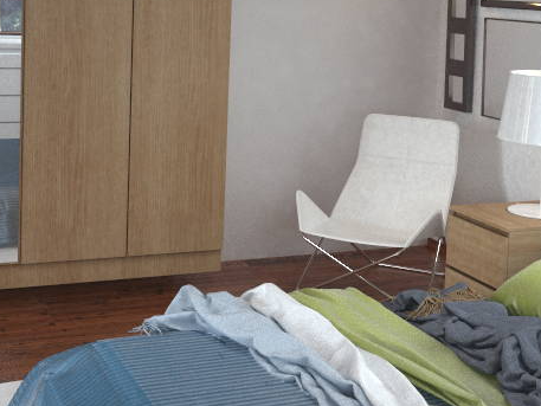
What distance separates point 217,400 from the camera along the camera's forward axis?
2877 mm

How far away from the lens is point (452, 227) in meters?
4.38

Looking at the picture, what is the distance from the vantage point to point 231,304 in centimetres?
338

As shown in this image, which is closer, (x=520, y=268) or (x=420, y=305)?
(x=420, y=305)

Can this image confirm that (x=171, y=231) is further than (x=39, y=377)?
Yes

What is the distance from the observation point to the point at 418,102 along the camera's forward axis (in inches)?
221

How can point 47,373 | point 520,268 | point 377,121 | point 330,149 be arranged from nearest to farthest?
point 47,373 < point 520,268 < point 377,121 < point 330,149

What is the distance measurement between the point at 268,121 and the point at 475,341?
2.48 metres

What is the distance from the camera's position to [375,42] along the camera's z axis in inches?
215

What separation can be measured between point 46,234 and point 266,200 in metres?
1.36

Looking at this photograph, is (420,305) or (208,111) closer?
(420,305)

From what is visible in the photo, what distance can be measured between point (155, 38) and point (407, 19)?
167cm

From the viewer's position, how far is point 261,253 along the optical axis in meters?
5.46

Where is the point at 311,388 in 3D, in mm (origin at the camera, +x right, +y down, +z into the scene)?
(115, 498, 2879)

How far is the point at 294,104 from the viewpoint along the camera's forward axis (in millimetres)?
5353

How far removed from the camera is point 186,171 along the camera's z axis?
4.58 meters

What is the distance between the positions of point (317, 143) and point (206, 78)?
3.59ft

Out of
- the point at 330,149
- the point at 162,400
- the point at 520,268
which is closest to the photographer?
the point at 162,400

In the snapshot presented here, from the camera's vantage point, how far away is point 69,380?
3.17 metres

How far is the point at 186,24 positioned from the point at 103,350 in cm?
171

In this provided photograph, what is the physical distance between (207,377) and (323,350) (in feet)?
1.19

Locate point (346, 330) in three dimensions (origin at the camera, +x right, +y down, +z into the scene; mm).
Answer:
(232, 384, 3196)

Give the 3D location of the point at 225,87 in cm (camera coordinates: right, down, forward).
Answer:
(-20, -51, 456)
